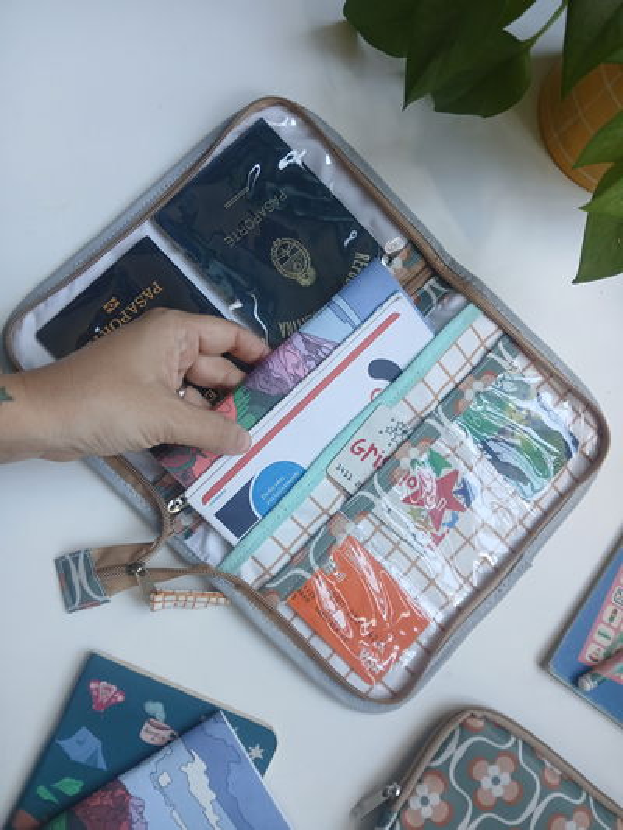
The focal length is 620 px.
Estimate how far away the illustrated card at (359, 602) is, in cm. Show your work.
Edge pixels: (318, 570), (403, 654)
True size ~ 7.4 cm
Size in the image = sqrt((403 - 318)**2 + (654 - 570)**2) = 120 px
Depth = focal length * true size / size in the image = 620 * 7.4 / 120 = 38.2 cm
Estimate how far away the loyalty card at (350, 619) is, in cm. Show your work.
Edge pixels: (318, 569), (404, 654)
True size ~ 7.5 cm
Size in the image = sqrt((404 - 318)**2 + (654 - 569)**2) = 121 px
Depth = focal length * true size / size in the image = 620 * 7.5 / 121 = 38.4 cm
